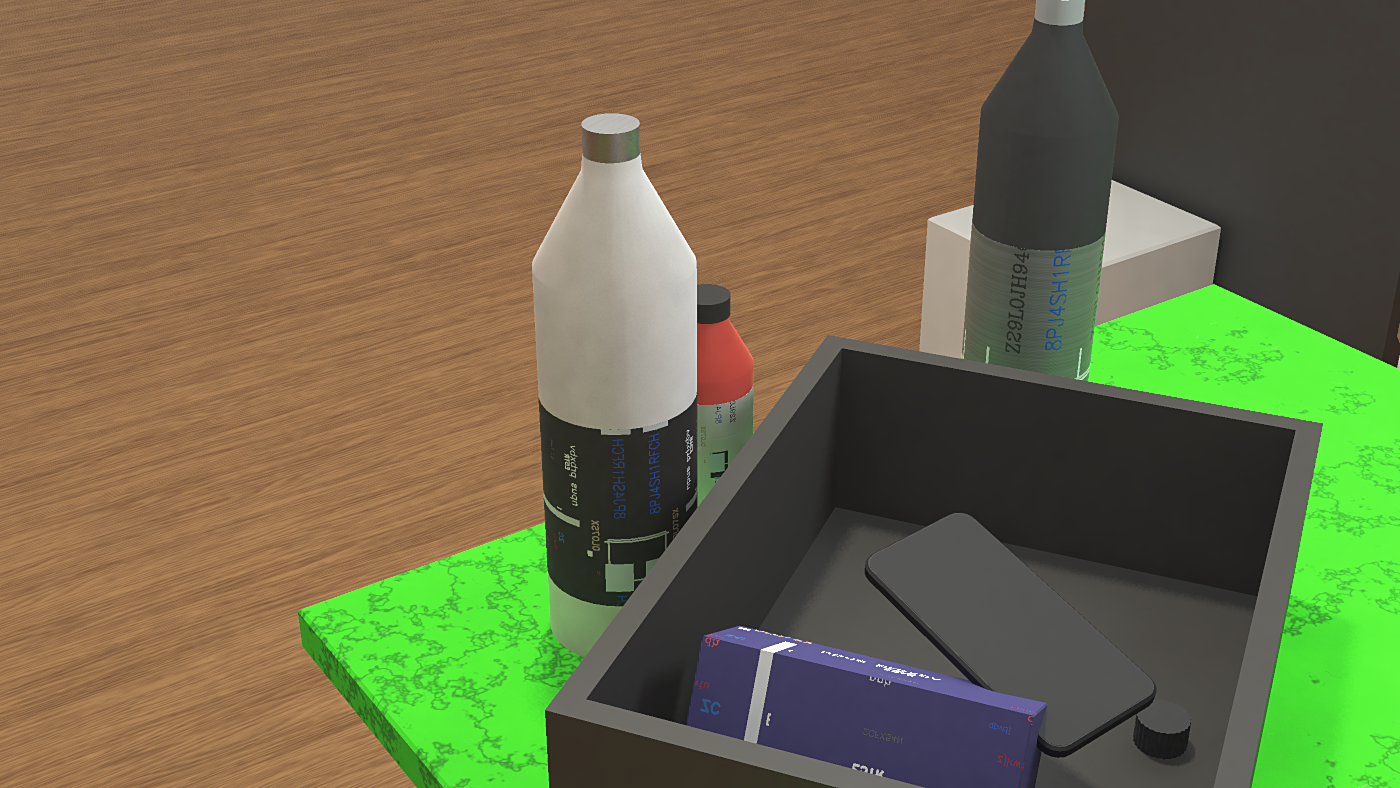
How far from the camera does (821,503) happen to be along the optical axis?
1138 mm

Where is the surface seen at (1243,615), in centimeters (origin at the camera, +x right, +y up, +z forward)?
(32.3, -13.2, 106.7)

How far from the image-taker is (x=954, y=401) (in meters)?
1.103

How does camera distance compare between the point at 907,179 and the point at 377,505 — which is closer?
the point at 377,505

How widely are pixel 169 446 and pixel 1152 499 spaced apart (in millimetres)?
1707

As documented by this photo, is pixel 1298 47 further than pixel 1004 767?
Yes

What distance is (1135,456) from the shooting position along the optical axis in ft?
3.520

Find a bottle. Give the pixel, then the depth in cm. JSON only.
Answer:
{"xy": [613, 383], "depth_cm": 94.4}

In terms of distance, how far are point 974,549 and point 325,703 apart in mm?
1202

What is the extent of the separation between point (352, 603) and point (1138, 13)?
1.788 metres

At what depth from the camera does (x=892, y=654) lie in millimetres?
1035

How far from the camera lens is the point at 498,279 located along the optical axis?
293.3 centimetres

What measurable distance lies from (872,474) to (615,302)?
0.293m

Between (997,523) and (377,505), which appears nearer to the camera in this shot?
(997,523)

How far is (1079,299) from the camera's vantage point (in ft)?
3.886

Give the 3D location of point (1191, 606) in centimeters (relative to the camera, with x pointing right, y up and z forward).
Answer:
(29.4, -12.7, 107.6)

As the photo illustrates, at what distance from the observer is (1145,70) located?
2544 millimetres

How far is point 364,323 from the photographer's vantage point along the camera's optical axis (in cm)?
279.3
